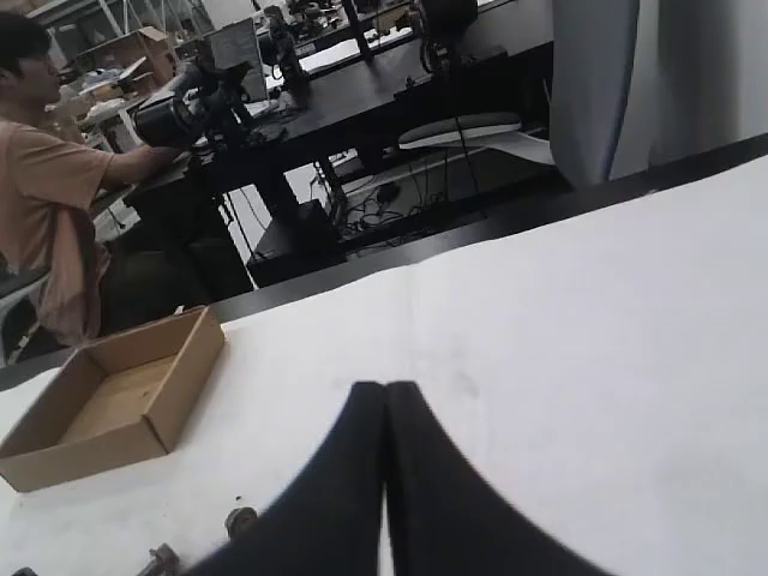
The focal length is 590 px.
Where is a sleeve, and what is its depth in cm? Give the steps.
Position in the image: (57, 171)
Edge pixels: (45, 199), (64, 141)
Apparent size = √((64 - 45)² + (199 - 141)²) = 61 px
Actual size ≈ 14.3 cm
Depth = focal length × actual size / apparent size = 590 × 14.3 / 61 = 138.3 cm
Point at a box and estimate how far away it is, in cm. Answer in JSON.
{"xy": [115, 407], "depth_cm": 54.6}
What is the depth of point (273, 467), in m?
0.399
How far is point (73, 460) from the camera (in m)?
0.460
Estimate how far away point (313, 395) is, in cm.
45.2
